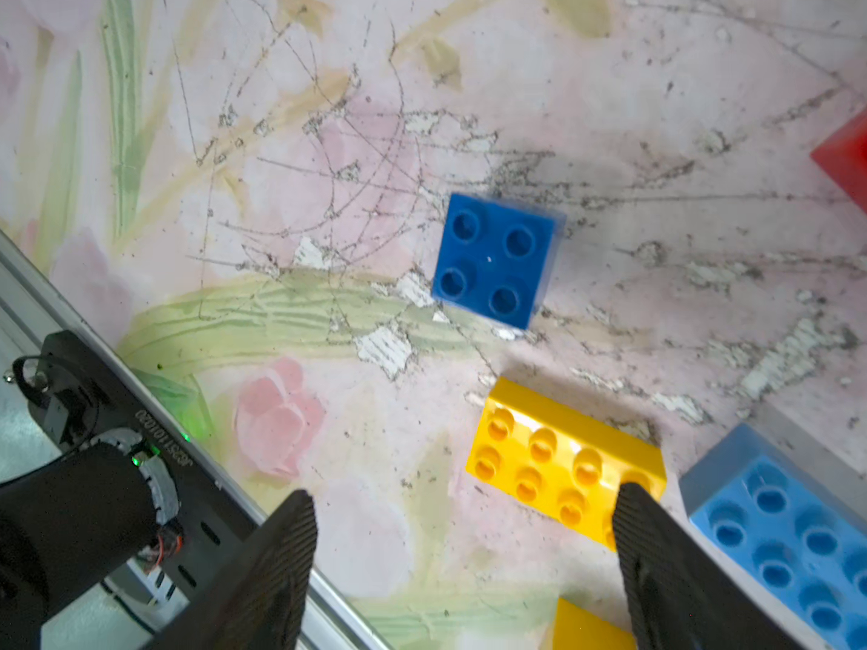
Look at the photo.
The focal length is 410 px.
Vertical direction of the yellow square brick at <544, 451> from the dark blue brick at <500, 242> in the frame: down
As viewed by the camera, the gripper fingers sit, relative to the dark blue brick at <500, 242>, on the left.
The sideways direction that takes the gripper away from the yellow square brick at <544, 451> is left.
